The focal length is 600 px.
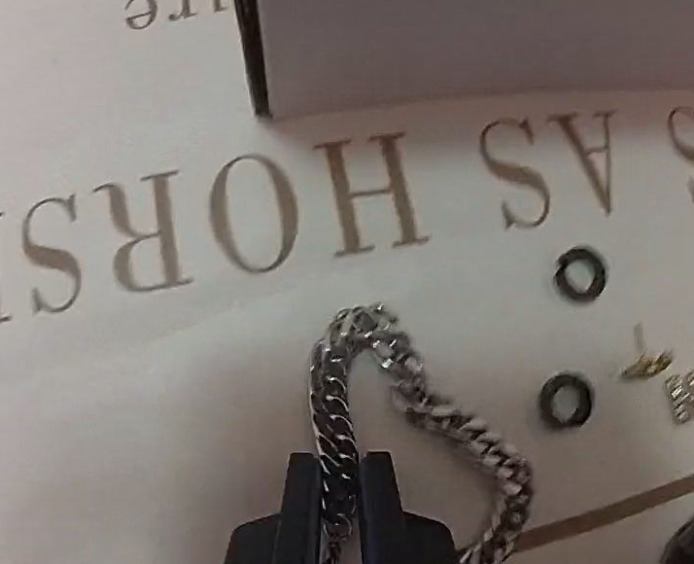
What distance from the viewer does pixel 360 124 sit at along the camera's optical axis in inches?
5.59

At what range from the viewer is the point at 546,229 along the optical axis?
0.141m

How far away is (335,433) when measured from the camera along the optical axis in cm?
12.8

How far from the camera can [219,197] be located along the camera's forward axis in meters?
0.136

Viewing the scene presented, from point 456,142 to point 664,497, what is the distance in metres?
0.106

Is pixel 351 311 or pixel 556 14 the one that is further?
pixel 351 311

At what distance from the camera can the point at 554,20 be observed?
0.366ft

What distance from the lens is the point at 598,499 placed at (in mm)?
130

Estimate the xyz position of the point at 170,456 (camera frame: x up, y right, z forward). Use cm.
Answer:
(-3.9, -3.9, 12.5)

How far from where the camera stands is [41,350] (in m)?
0.127

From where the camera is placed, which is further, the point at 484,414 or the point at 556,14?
the point at 484,414

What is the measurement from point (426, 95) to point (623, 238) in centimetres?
6.2

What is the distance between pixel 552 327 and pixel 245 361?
72mm

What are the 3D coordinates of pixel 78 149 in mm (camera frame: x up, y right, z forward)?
(34, -67, 136)

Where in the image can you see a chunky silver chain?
(418, 404)

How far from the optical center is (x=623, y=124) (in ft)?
0.486

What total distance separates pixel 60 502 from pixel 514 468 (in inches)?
4.19
